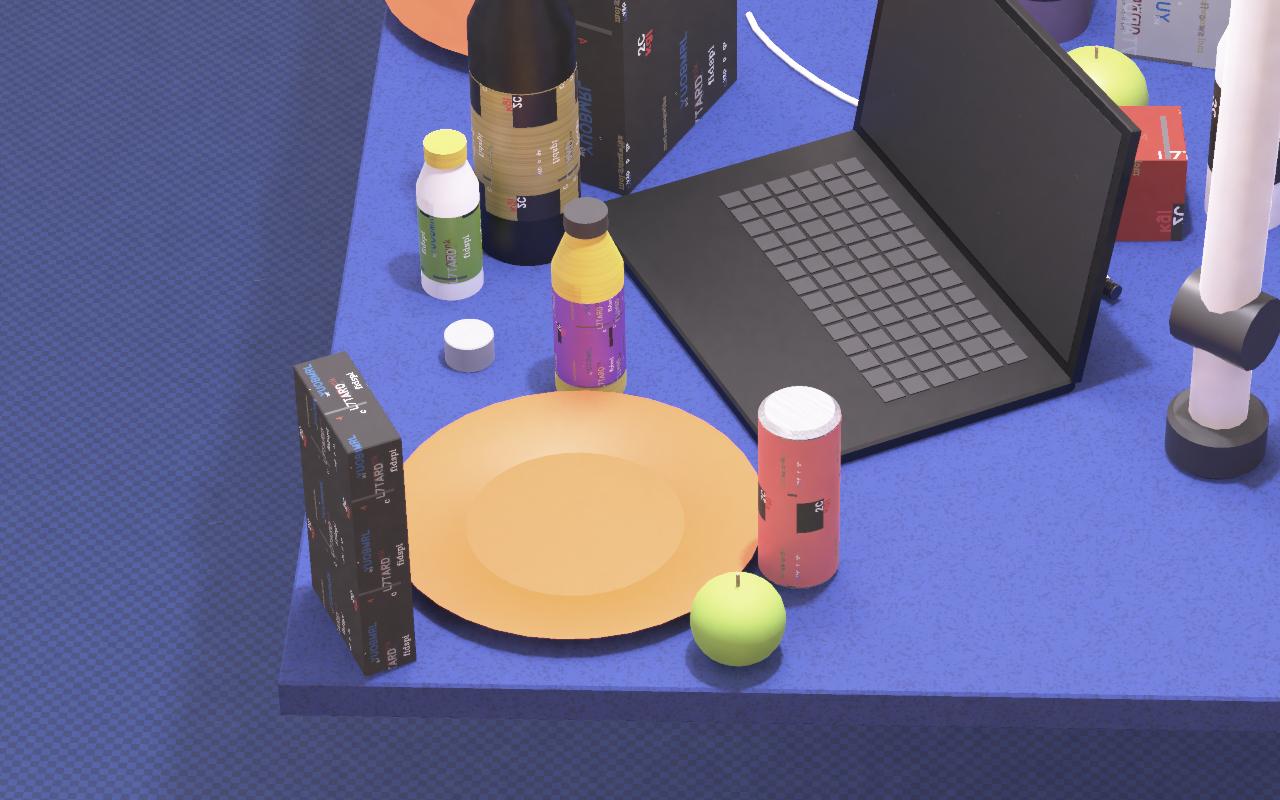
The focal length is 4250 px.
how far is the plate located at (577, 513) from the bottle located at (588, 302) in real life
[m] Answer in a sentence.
That's roughly 0.15 meters.
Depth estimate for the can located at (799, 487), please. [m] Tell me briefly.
2.71 meters or so.
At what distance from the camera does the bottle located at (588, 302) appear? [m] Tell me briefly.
2.86 meters or so.
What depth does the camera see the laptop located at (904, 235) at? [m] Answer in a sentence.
It's roughly 3.04 meters from the lens.
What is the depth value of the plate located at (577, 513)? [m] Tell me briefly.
Close to 2.82 meters.
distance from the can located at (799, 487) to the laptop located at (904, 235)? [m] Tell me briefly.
Estimated: 0.39 meters.
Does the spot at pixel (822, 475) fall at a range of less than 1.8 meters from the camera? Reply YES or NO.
NO
